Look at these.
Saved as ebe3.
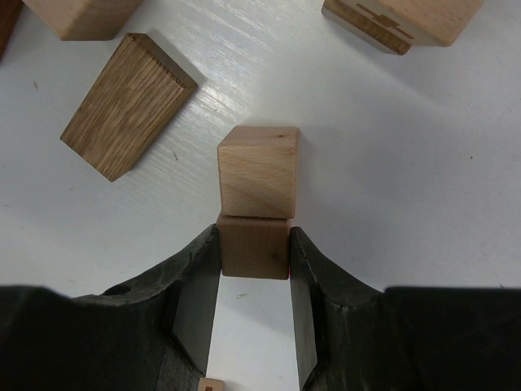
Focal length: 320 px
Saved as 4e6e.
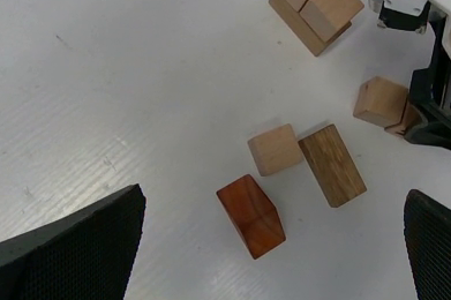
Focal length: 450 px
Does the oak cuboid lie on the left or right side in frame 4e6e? Right.
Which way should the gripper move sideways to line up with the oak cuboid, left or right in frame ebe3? Left.
